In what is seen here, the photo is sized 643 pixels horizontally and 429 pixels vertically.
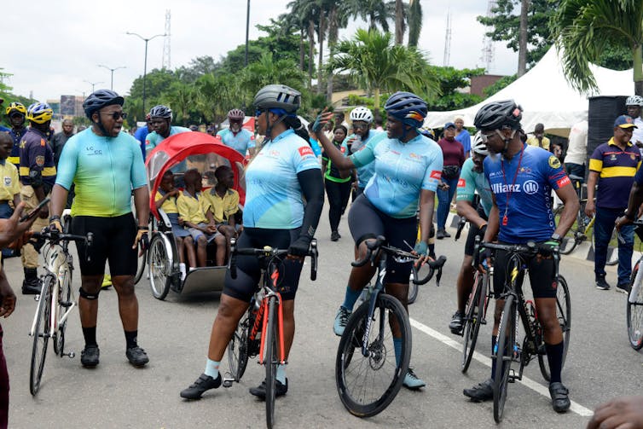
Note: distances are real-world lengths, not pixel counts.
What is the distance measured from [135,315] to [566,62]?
1236 cm

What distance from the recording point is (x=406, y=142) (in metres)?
5.67

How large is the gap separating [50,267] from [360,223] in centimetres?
235

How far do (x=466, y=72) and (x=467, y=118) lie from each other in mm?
22396

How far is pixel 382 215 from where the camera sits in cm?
570

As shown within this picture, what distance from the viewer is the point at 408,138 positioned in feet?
18.6

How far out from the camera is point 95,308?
19.9 feet

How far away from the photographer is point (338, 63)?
25.6 metres

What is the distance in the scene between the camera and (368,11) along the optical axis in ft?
202

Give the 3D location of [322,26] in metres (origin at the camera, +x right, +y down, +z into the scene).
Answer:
(0.11, -15.73, 65.69)

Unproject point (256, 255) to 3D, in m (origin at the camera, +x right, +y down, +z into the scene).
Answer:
(-0.42, 0.26, 5.05)

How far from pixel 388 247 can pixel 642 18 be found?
11.6m

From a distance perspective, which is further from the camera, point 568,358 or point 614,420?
point 568,358

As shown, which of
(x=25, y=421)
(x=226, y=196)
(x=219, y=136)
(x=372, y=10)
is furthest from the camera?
(x=372, y=10)

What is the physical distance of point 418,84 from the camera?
26.0 metres

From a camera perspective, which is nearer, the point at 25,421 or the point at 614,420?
the point at 614,420

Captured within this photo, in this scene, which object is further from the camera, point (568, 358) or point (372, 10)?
point (372, 10)

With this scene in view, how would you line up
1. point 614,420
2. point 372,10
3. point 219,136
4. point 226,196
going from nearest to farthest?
point 614,420 → point 226,196 → point 219,136 → point 372,10

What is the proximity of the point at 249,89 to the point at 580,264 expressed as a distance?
114 ft

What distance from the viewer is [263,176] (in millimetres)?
5195

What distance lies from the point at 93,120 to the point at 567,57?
12.3 m

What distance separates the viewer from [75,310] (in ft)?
26.3

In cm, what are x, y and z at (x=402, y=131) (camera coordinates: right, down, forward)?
(58, -59, 561)
